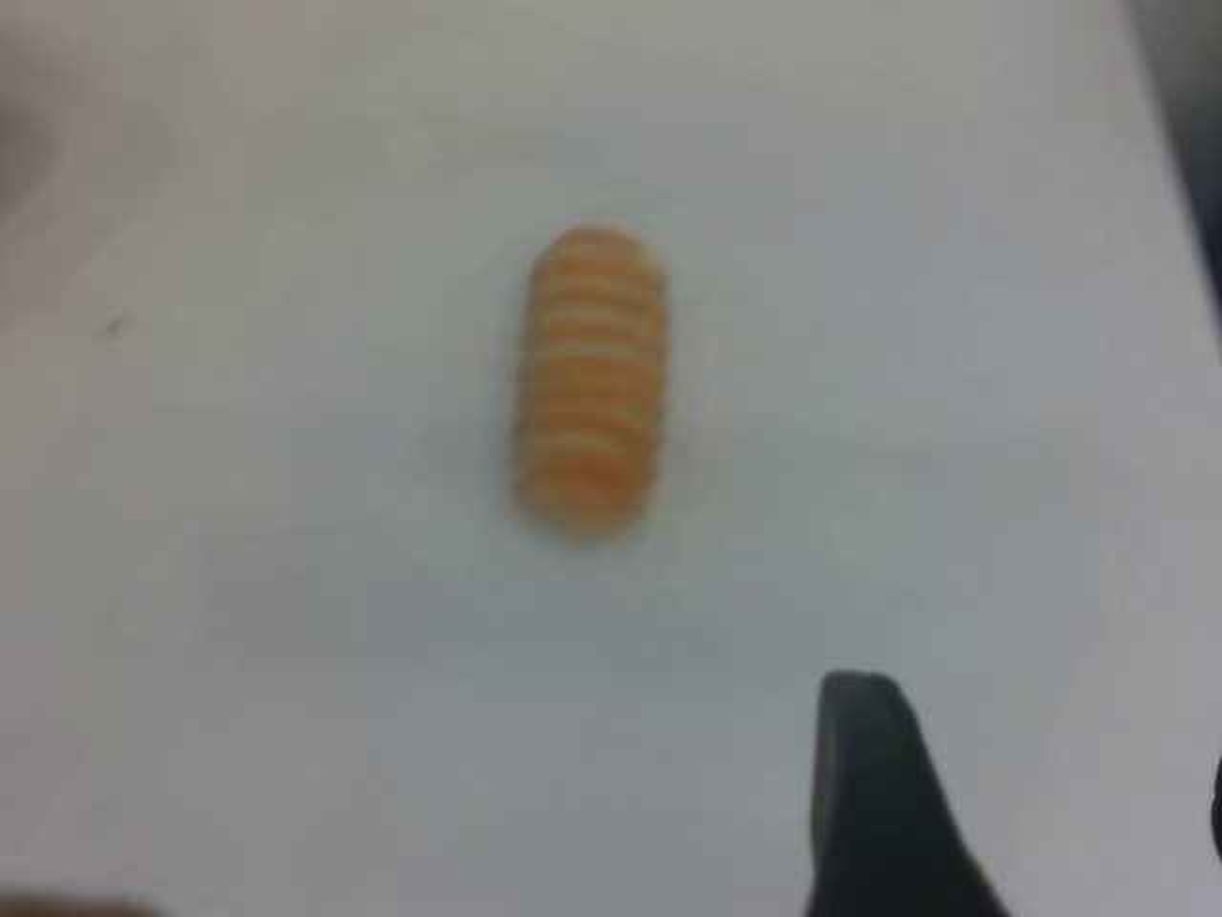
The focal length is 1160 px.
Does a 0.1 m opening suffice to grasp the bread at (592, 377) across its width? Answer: yes
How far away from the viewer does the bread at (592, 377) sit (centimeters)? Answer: From the viewpoint of this photo, the bread at (592, 377) is 46.6 cm away.
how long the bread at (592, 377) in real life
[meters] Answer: The longest measurement of the bread at (592, 377) is around 0.140 m.
